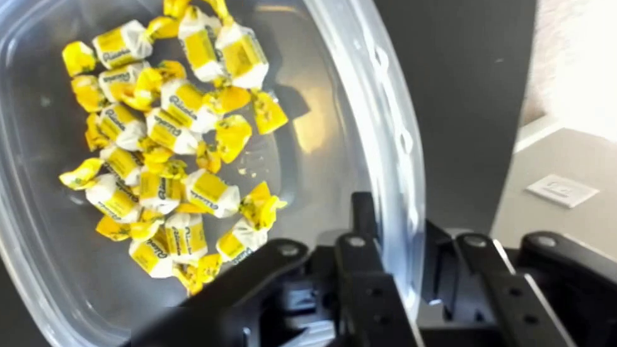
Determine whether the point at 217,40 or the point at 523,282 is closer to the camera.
point at 523,282

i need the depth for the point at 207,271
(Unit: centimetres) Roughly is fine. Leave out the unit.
22

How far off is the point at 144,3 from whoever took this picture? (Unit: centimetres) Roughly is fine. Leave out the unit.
20

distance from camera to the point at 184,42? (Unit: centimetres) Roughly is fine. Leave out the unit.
19

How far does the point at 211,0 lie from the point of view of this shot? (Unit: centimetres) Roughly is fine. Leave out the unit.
19

